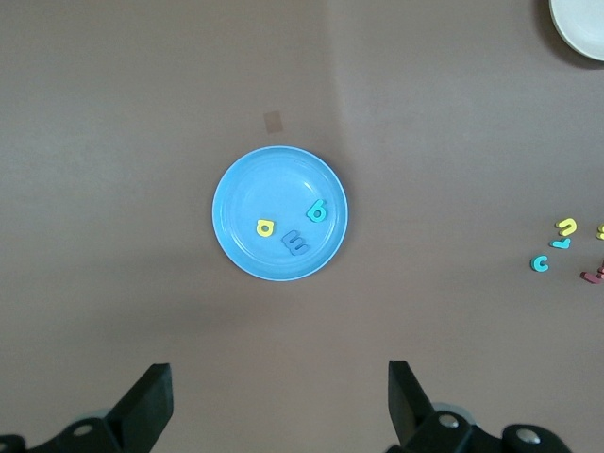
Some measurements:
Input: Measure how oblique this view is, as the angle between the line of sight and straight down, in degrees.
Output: 7
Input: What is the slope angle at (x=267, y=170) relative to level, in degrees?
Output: 11
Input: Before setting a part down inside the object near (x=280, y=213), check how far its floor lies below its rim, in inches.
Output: 0.7
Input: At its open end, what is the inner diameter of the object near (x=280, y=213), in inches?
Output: 7.3
